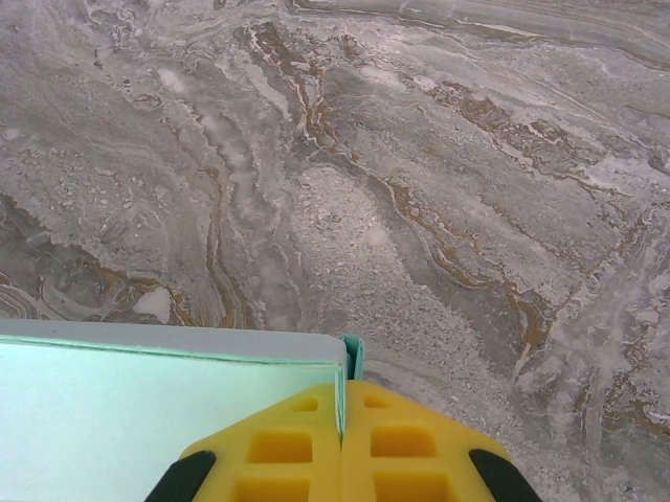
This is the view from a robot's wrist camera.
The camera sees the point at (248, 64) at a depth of 31.1 cm.
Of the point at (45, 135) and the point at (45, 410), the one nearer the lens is the point at (45, 410).
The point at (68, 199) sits 25.4 cm from the camera.
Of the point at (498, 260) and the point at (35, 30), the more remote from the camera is the point at (35, 30).
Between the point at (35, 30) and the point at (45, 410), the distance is 37.1 cm.
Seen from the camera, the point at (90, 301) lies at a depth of 22.1 cm.
